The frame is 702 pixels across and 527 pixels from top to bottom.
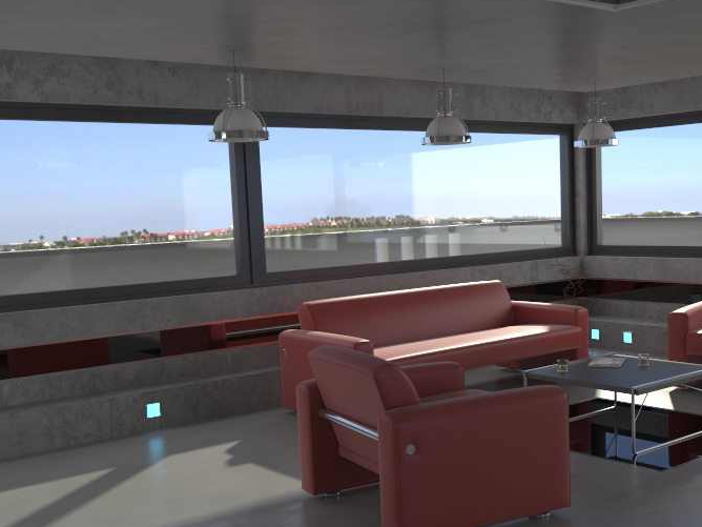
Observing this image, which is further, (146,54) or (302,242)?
(302,242)

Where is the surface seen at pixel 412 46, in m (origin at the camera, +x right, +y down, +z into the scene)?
(0.40, -1.40, 6.12)

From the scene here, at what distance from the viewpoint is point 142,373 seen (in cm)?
744

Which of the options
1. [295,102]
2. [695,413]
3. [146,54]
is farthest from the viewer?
[295,102]

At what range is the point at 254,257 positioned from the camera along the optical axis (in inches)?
319

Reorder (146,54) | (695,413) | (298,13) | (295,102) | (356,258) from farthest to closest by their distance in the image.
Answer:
(356,258) > (295,102) > (695,413) > (146,54) > (298,13)

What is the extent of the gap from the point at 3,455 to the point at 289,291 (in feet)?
8.95

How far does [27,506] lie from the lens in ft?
17.7

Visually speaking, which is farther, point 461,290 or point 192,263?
point 461,290

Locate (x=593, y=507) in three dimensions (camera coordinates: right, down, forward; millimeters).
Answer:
(1276, 1286, 4785)

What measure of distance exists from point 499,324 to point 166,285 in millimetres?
3005

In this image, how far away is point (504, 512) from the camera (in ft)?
14.8

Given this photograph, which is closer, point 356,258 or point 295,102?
point 295,102

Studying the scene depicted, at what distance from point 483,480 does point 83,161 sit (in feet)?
14.2

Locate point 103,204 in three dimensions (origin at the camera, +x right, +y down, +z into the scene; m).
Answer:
(-1.90, -0.45, 7.40)

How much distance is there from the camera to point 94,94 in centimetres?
719

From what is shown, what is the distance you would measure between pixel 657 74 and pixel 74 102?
4693 millimetres

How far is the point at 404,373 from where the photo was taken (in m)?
4.45

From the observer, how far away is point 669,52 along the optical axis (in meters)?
6.63

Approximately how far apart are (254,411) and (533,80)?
12.0 ft

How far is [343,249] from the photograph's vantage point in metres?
8.74

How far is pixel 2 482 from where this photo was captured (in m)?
5.94

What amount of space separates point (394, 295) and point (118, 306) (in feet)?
7.40
